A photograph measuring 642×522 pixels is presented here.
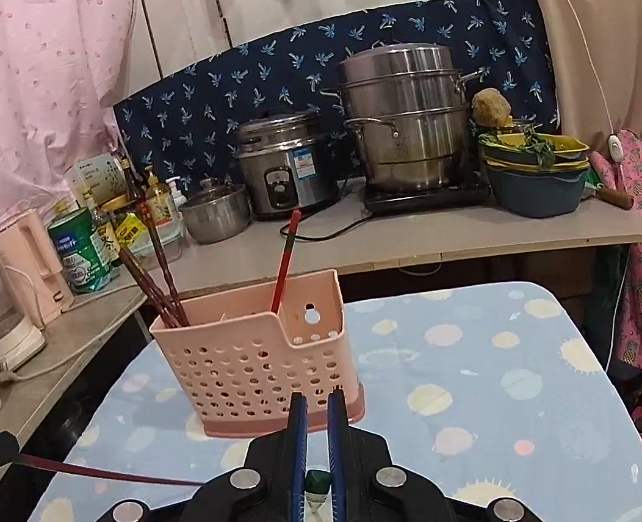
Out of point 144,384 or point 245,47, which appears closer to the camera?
point 144,384

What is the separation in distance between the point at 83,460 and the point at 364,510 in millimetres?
495

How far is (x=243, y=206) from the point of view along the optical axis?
971 mm

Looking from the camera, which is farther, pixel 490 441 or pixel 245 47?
pixel 245 47

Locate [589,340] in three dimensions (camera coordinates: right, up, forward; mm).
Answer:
(692, -180, 780)

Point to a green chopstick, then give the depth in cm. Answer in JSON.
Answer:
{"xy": [318, 483], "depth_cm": 10.2}

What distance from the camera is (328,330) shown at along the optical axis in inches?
15.32

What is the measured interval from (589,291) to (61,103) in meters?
1.55

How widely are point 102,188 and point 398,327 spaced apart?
3.584 ft

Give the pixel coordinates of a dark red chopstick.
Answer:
(102, 474)

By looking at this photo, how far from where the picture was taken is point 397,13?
0.94m

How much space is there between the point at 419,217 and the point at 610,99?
737mm

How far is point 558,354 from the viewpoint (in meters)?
0.37

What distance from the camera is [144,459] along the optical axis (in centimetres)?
36.7

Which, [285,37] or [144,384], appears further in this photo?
[285,37]

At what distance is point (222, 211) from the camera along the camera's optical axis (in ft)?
3.05

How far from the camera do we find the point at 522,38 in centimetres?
84.9

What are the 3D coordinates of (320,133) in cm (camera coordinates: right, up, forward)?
(0.0, 33.6, 95.7)

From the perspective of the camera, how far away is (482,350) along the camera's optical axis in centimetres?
41.6
